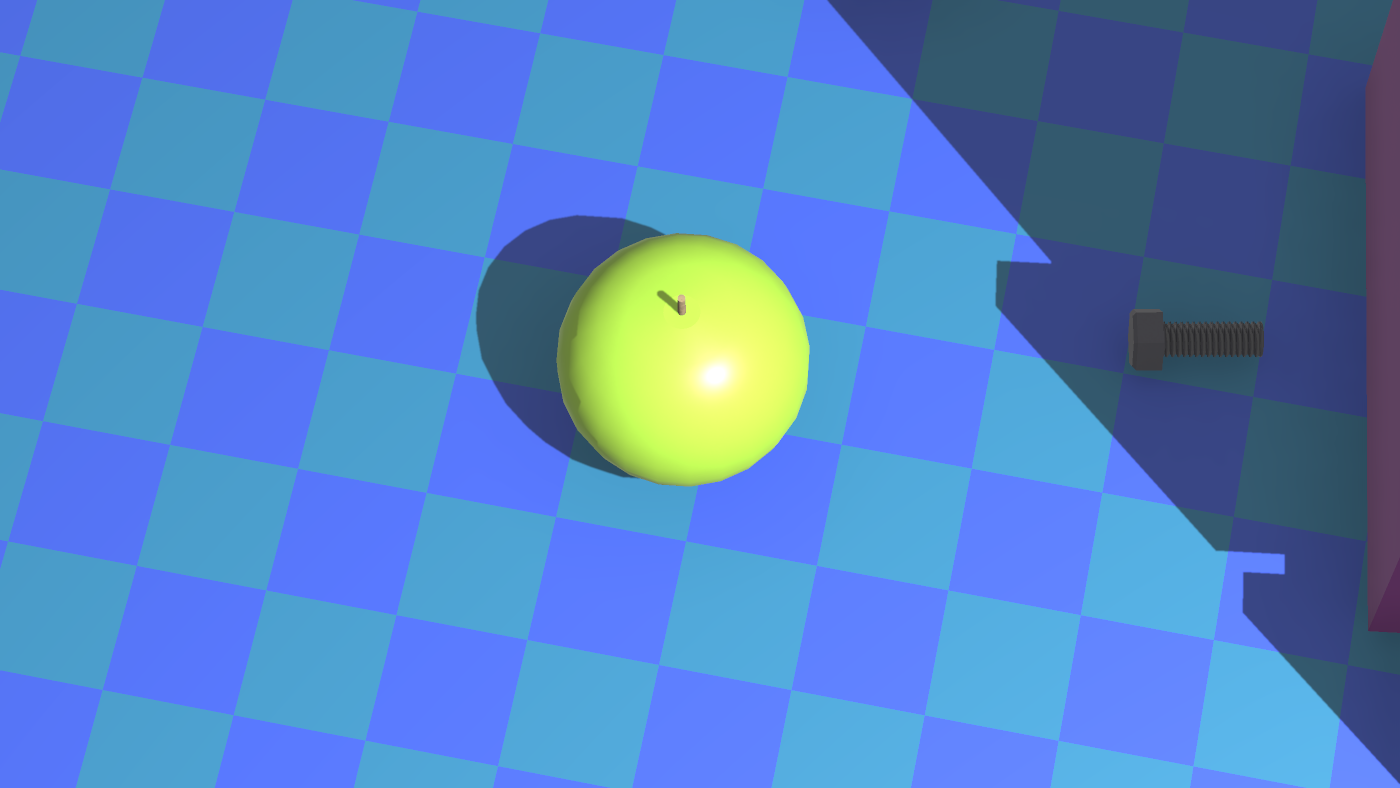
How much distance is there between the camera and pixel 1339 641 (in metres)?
1.251

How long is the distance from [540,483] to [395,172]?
0.122 m

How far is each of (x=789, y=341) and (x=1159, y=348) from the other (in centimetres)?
12.6

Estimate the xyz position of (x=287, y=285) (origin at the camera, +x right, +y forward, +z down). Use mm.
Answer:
(-135, 1303, -35)

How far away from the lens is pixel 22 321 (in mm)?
1298

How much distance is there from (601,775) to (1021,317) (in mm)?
206

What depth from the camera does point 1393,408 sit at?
48.12 inches

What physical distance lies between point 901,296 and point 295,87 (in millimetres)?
215

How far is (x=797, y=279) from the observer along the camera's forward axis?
1302mm

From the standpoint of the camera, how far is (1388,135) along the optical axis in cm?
126.6

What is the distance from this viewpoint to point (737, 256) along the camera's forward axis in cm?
123.6

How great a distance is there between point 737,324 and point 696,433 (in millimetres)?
36

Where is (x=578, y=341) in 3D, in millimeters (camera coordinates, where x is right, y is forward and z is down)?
(-37, 1229, -16)

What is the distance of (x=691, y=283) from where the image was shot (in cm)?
122.2

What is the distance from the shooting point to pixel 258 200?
131.5 centimetres

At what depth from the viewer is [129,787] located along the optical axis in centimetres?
123.6

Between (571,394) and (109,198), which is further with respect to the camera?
(109,198)

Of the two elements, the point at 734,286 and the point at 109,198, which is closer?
the point at 734,286

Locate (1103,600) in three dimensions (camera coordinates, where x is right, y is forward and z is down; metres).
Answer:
(0.127, 1.257, 0.065)

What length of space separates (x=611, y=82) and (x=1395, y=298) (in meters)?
0.274
